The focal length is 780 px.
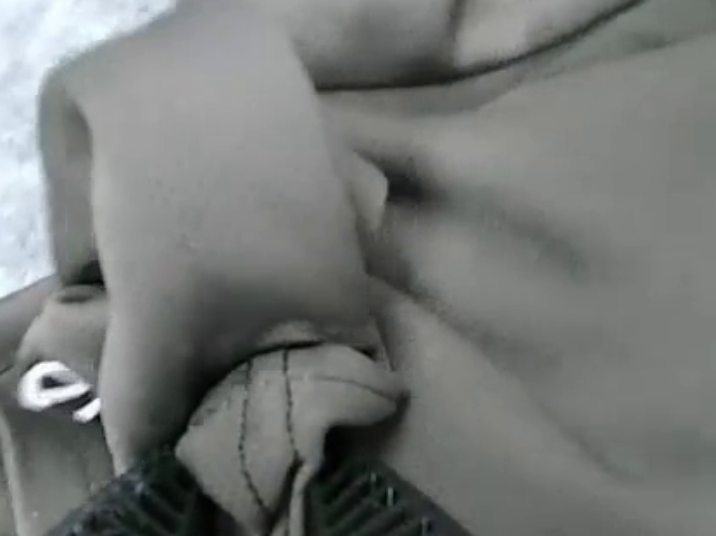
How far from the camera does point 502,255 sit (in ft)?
0.439

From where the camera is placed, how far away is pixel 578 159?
133 mm

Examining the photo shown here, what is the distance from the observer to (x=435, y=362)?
13.0 centimetres

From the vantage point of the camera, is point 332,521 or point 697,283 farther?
point 697,283

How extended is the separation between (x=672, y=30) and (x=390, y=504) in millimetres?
95

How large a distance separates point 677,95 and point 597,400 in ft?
0.172

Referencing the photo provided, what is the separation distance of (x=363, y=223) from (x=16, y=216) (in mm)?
63

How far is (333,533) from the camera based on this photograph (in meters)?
0.099

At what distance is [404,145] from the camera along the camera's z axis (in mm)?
133

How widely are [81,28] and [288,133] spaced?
0.051 m

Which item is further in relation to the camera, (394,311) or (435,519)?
(394,311)

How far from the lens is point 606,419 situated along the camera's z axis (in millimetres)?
136

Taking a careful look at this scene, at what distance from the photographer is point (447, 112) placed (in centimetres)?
13.7

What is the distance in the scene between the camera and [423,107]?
5.43 inches

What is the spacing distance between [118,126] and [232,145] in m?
0.016

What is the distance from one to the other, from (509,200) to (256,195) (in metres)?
0.044

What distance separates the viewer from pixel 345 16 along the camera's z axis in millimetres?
132

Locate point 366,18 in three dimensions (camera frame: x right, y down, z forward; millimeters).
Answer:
(1, -41, 132)

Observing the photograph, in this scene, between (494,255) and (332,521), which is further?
(494,255)

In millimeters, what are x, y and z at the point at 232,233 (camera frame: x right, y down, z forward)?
(-18, -5, 112)

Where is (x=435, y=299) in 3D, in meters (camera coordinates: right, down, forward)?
(0.013, 0.005, 0.134)
